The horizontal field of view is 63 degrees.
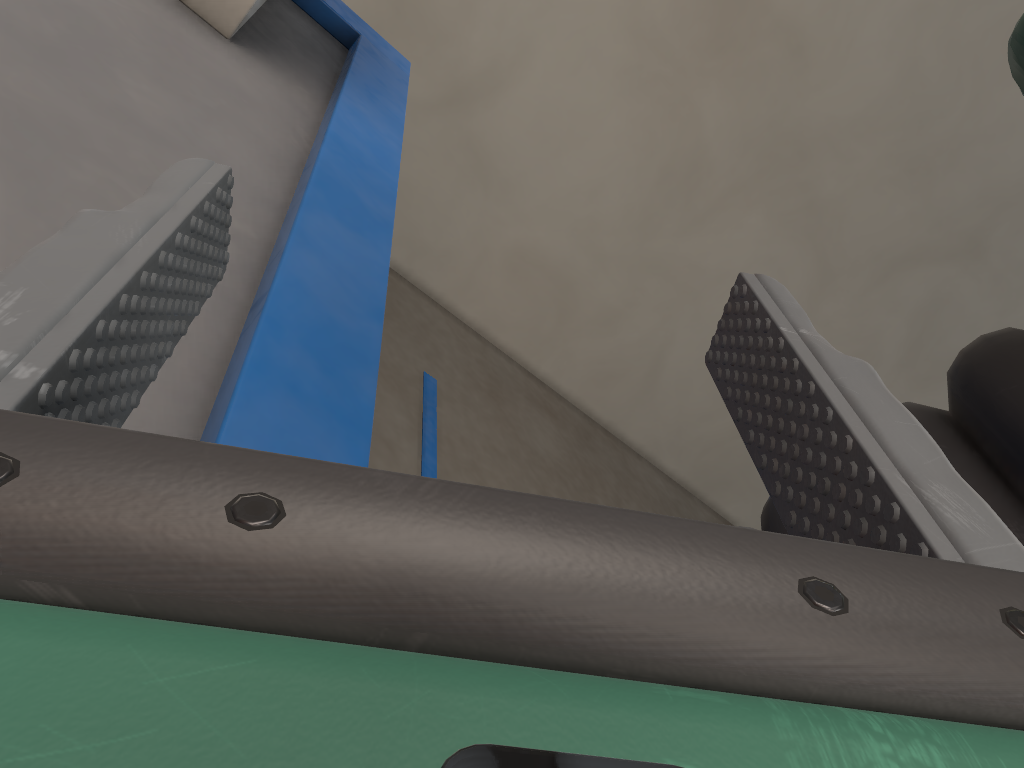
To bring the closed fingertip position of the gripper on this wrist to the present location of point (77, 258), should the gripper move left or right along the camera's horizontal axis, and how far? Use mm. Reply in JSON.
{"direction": "left", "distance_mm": 57}

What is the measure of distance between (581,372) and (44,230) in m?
2.868

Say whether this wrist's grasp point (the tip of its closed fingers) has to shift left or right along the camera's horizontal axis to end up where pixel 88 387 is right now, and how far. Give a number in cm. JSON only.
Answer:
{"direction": "left", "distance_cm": 5.0}

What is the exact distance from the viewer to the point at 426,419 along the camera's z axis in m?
2.306

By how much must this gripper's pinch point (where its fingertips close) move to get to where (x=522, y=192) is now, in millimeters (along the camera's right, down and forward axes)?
(40, -605, 2543)

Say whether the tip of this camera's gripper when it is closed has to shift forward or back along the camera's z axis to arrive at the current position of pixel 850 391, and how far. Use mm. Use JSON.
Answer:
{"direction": "back", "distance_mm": 43}

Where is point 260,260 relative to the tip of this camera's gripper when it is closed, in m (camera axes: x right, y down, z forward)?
(-0.119, -0.036, 0.227)

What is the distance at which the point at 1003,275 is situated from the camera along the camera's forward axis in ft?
9.992

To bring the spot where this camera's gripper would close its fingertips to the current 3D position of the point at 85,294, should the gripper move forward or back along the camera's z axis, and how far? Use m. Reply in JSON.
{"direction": "back", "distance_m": 0.071}

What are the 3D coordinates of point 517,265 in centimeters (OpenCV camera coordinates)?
(1.9, -41.1, 287.4)

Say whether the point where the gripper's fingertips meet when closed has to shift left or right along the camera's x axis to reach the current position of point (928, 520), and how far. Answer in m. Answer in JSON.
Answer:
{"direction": "right", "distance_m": 0.062}

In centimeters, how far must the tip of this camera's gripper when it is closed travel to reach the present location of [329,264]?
25.0

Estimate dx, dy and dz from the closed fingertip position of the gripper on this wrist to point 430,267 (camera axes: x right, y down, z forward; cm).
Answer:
(-27.5, -37.6, 267.0)

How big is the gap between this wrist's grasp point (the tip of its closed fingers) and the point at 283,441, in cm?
14.3

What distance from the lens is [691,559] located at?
0.247 feet

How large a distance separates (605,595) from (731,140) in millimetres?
2823

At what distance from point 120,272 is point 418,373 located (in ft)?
7.737

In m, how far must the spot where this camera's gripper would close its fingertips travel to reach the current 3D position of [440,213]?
2.629

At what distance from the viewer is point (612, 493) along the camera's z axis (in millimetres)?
2921

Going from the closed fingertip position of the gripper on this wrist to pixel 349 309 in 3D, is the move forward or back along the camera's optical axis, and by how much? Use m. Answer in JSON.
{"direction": "forward", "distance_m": 0.215}
